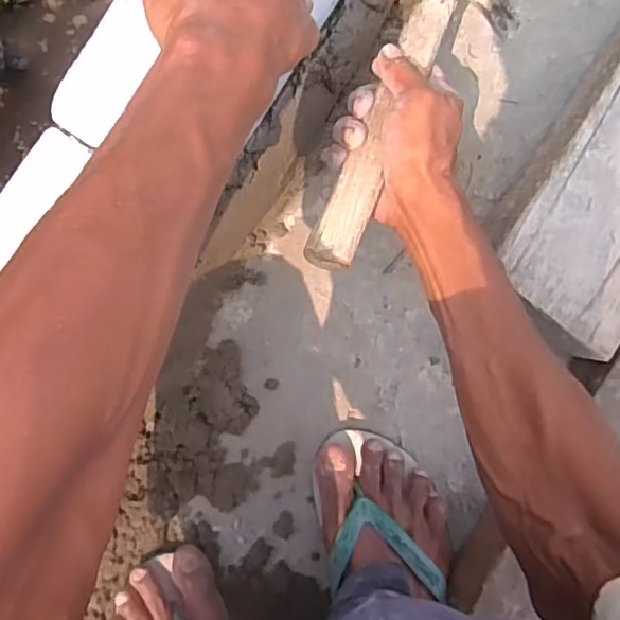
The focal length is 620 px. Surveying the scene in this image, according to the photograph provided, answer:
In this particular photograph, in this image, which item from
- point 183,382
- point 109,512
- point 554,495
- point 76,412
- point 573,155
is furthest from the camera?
point 183,382

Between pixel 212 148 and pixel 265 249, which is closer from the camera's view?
pixel 212 148

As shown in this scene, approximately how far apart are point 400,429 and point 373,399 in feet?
0.120

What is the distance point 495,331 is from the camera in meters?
0.409

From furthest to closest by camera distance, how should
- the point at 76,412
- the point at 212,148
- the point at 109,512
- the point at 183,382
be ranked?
1. the point at 183,382
2. the point at 212,148
3. the point at 109,512
4. the point at 76,412

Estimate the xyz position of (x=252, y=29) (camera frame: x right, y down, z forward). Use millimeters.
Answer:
(-29, -141, 291)

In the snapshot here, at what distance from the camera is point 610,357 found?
505mm

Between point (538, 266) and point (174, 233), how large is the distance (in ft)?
1.170

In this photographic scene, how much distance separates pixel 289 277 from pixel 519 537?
11.63 inches

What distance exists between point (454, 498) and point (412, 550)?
0.071 m

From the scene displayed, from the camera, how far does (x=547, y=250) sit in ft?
1.651

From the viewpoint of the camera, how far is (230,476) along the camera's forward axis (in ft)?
1.951

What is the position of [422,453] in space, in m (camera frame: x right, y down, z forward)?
(0.101, 0.128, 0.601)

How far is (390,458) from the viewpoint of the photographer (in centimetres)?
57.7

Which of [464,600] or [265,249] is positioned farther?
[265,249]

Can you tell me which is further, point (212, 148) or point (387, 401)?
point (387, 401)

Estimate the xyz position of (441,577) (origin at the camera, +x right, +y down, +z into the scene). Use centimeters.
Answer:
(10.6, 21.5, 55.3)

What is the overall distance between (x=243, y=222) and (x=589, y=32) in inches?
15.21

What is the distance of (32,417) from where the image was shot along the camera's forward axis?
18.5cm

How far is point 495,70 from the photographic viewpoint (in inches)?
23.38

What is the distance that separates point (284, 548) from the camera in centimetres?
60.1

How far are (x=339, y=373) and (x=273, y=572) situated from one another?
18.9 cm

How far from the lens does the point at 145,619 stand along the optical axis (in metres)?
0.566
